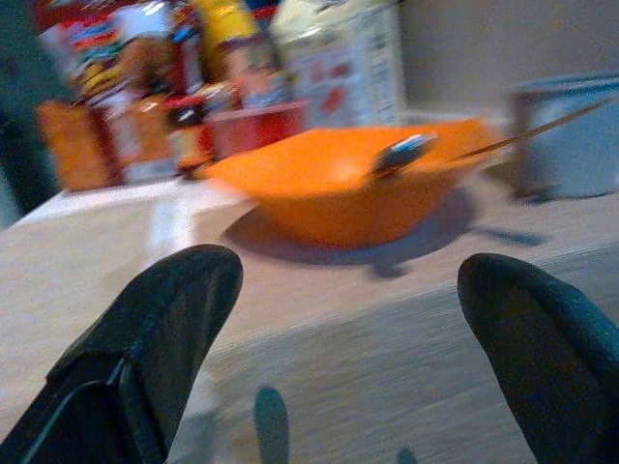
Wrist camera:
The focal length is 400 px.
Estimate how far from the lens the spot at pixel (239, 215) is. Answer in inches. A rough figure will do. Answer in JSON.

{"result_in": 14}

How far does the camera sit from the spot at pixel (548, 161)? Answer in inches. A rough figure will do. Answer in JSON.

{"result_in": 11}

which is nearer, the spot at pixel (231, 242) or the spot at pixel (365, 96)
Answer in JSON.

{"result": "spot at pixel (231, 242)"}

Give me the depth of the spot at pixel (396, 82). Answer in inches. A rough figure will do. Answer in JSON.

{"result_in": 21}

